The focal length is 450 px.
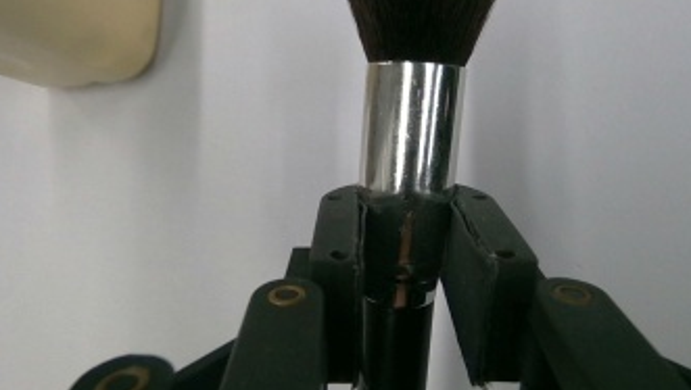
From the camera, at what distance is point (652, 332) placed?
0.151 m

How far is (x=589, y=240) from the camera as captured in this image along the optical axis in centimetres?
15.9

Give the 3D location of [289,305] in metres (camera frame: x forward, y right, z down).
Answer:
(0.070, -0.009, 0.017)

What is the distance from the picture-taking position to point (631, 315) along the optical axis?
0.503ft

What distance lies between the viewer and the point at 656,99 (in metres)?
0.154

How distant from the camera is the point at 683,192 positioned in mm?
150

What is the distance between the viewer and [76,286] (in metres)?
0.234

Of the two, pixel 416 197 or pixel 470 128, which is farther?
pixel 470 128

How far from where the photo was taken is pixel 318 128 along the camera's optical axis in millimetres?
195

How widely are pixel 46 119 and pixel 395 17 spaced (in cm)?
23.5

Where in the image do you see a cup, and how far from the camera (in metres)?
[40,13], 0.164 metres

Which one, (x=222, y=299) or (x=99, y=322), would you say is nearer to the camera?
(x=222, y=299)

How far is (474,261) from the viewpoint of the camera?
0.265ft

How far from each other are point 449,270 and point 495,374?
23 millimetres

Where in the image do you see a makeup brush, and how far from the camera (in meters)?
(414, 126), 0.090 meters

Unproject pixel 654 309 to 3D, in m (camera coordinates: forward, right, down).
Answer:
(0.151, 0.106, 0.039)

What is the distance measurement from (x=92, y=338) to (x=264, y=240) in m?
0.109

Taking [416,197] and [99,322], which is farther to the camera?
[99,322]
